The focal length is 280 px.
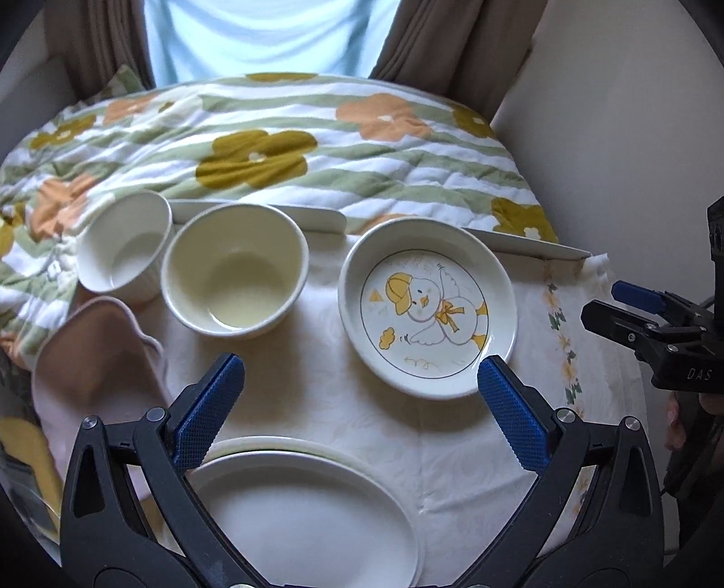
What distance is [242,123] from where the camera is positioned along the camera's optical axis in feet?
2.026

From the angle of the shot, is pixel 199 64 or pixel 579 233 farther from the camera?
pixel 199 64

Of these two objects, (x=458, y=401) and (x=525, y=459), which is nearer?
(x=525, y=459)

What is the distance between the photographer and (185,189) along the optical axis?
48.1cm

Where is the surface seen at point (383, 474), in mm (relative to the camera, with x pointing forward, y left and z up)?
(176, -16, -152)

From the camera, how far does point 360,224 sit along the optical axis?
0.526m

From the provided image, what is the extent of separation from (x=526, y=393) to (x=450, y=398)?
0.140 meters

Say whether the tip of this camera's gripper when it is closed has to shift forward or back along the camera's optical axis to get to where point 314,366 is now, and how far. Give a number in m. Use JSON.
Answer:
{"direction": "forward", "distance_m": 0.081}

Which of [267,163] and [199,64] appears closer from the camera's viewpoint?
[267,163]

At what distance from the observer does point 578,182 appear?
0.643 metres

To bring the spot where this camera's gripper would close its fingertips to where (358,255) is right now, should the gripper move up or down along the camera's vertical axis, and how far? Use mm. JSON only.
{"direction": "up", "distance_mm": 54}

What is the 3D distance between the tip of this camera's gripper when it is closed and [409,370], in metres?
0.110

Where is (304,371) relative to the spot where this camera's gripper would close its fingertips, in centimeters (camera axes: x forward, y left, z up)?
(7.8, 4.6, -3.9)

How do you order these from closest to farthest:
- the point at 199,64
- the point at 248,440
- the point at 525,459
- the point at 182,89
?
the point at 525,459, the point at 248,440, the point at 182,89, the point at 199,64

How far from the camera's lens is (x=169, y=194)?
1.534ft

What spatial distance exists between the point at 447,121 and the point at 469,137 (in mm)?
92

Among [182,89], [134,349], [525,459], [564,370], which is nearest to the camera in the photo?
[525,459]

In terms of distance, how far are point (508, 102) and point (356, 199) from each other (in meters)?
0.936

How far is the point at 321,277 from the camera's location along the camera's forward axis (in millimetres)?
250

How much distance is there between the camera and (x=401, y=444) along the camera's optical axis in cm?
19.2

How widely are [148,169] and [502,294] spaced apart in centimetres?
74.6

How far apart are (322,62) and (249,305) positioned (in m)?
1.244

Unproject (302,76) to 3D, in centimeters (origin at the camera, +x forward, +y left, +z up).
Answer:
(76.8, 21.1, 69.4)

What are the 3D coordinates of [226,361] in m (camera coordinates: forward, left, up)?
(0.092, 0.051, -0.031)

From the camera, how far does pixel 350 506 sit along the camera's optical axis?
0.144m

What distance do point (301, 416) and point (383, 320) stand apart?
10.8cm

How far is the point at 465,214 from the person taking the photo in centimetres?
60.9
